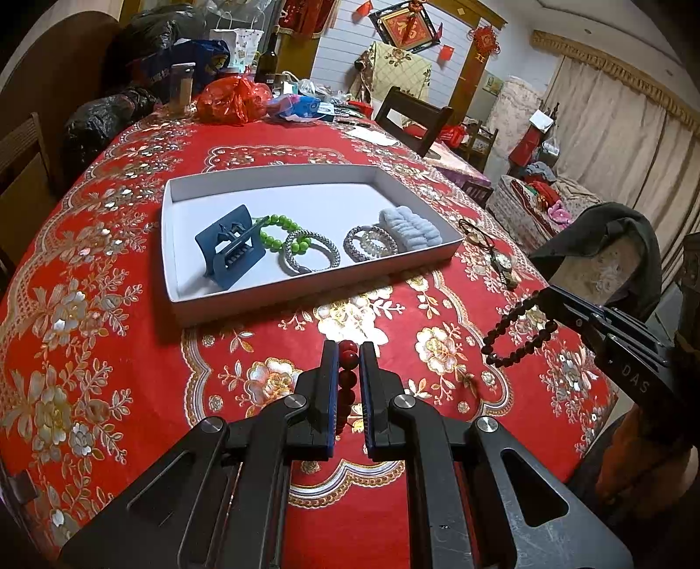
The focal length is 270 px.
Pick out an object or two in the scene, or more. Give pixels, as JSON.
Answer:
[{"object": "dark bead bracelet", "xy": [516, 330]}]

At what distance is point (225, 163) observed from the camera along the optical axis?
396 mm

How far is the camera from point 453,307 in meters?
0.283

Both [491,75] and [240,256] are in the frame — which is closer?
[240,256]

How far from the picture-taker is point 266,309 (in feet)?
0.732

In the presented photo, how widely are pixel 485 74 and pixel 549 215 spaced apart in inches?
83.24

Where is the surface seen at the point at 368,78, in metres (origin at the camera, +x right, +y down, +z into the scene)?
(0.234, -2.137, 2.167)

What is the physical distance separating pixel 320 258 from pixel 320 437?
0.731 ft

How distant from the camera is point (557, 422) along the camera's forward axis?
201mm

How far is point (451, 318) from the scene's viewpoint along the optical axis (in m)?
0.271

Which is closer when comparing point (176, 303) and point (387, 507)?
point (387, 507)

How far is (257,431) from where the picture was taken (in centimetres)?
6.5

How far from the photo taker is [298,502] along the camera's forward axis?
0.126 metres

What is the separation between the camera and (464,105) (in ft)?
8.965

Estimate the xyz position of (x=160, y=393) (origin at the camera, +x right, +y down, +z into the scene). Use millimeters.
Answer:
(-132, 76, 148)

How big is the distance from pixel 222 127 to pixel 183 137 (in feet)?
0.381

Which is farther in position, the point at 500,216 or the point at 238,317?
the point at 500,216

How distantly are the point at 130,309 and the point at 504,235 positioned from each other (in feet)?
1.979
